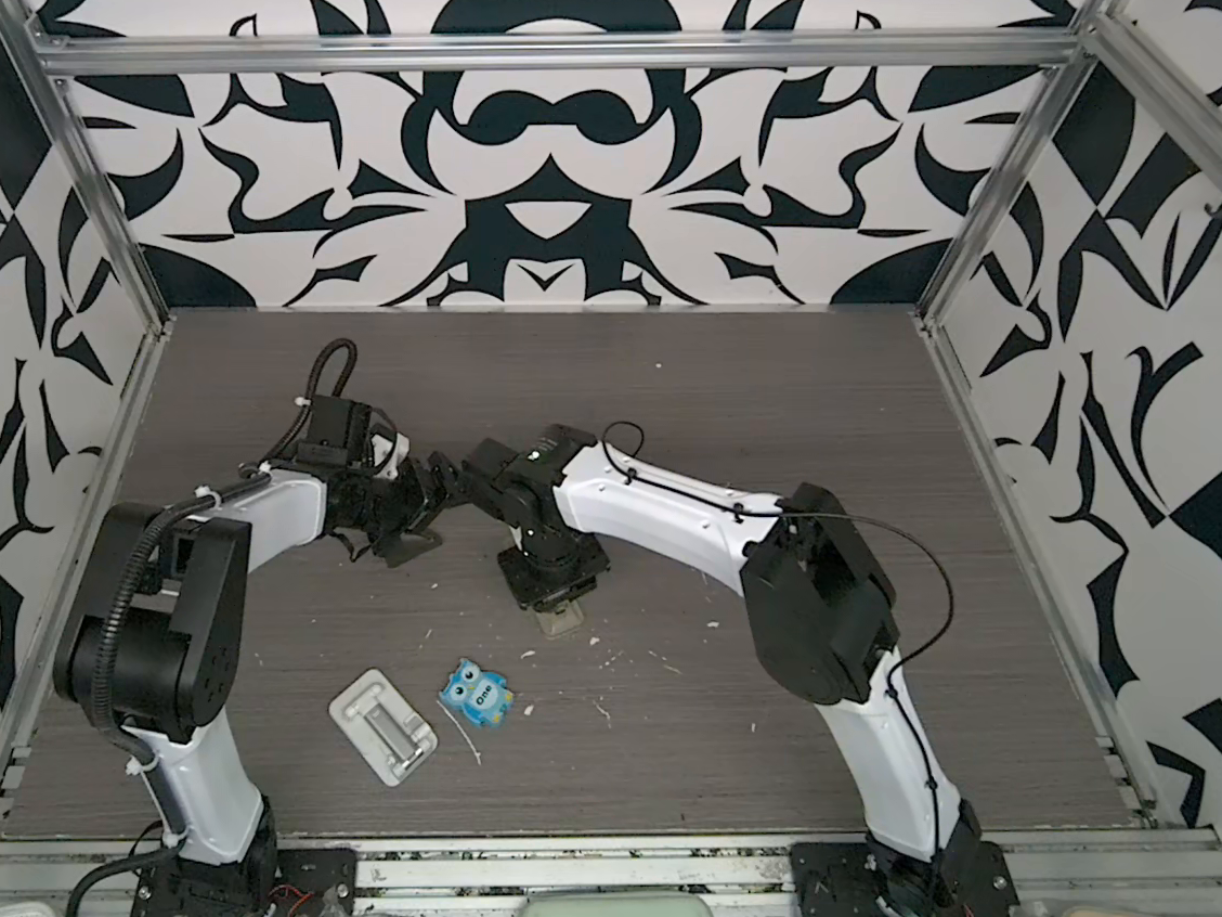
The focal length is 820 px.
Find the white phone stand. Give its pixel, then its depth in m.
(385, 726), 0.829 m
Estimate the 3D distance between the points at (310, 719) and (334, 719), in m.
0.027
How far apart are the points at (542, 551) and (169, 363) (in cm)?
71.8
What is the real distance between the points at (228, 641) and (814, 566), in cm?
41.3
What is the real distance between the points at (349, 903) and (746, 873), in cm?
36.7
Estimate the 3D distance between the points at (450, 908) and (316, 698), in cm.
24.2
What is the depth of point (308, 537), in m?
0.700
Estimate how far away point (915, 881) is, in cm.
65.2
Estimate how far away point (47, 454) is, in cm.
100.4
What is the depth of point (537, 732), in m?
0.850
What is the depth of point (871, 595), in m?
0.571
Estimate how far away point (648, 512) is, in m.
0.613
